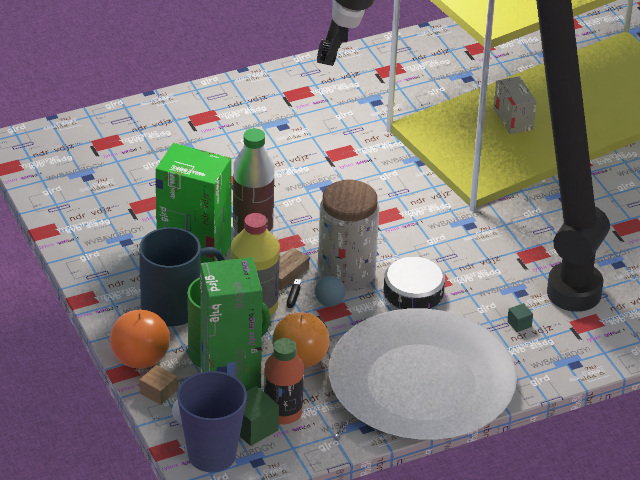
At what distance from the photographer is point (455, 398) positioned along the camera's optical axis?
10.830 ft

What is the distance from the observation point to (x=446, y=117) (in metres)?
3.74

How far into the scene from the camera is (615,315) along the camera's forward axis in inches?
135.45

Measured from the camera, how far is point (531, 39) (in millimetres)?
3927

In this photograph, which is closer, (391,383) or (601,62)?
(391,383)

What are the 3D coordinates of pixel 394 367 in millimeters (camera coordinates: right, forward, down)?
(101, 3343, 173)

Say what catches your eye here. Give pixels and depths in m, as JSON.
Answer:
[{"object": "box", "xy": [514, 105], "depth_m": 3.681}, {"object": "mug", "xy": [170, 272], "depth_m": 3.332}]

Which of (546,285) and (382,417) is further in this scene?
(546,285)

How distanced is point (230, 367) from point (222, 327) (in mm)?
74

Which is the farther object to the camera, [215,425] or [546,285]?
[546,285]

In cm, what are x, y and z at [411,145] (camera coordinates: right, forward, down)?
(13.7, 369.6, -14.2)

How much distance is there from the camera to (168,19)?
5.00m

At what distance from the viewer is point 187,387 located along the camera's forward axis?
124.67 inches

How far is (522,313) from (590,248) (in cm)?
13.3

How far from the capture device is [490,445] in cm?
411.3

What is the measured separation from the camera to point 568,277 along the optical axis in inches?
134.81

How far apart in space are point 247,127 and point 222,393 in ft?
2.16

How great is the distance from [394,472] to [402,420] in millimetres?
810
